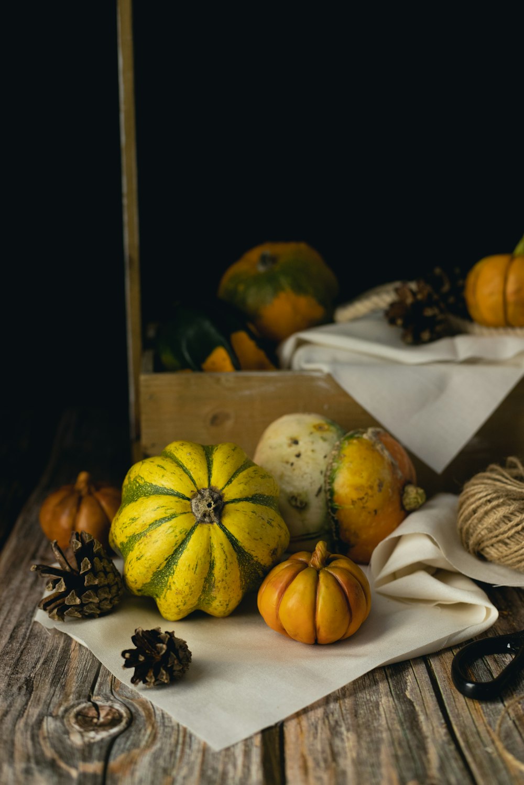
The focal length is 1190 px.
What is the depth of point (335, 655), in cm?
79.6
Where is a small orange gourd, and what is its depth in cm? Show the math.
Position in the image: (315, 596)
Opposite edges: (258, 600), (370, 593)
Apparent size = √((370 - 258)² + (600 - 593)²) = 112 px
Actual size ≈ 7.7 cm
Depth = focal length × actual size / apparent size = 1190 × 7.7 / 112 = 81.8 cm
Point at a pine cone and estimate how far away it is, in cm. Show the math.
Position in the image: (81, 580)
Opposite edges: (61, 620), (99, 542)
Apparent size = √((99 - 61)² + (620 - 542)²) = 87 px
Actual size ≈ 6.2 cm
Depth = focal length × actual size / apparent size = 1190 × 6.2 / 87 = 84.8 cm
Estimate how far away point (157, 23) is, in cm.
120.2
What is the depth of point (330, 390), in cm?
104.6
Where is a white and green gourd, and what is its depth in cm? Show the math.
Position in the image: (300, 472)
Opposite edges: (295, 414), (306, 549)
Apparent size = √((306 - 295)² + (549 - 414)²) = 135 px
Actual size ≈ 10.8 cm
Depth = focal length × actual size / apparent size = 1190 × 10.8 / 135 = 95.2 cm
